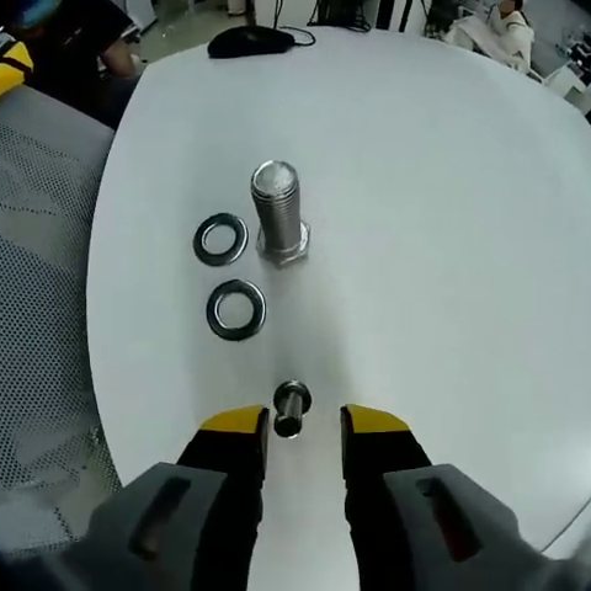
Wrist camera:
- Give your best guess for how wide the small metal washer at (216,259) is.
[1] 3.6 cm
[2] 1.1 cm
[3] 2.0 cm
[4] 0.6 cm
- 1
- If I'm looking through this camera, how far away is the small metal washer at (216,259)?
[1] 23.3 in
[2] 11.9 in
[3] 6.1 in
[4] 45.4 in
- 3
